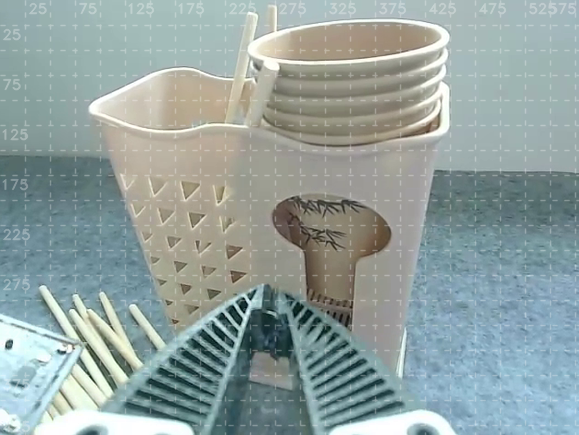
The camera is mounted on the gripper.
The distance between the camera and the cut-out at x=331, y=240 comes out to 177 millimetres.
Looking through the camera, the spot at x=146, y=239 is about 209 millimetres away.
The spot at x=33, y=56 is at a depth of 470 millimetres.
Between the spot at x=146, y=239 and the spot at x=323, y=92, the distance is 122 millimetres.
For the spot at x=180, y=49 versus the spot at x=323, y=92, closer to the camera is the spot at x=323, y=92.
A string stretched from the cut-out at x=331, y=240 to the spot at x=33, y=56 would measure 464 millimetres.
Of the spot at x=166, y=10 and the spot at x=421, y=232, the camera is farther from the spot at x=166, y=10.
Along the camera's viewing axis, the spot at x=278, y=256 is 186 millimetres out.
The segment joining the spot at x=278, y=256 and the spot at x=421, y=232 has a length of 62 millimetres.
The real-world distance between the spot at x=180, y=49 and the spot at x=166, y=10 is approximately 37 millimetres.
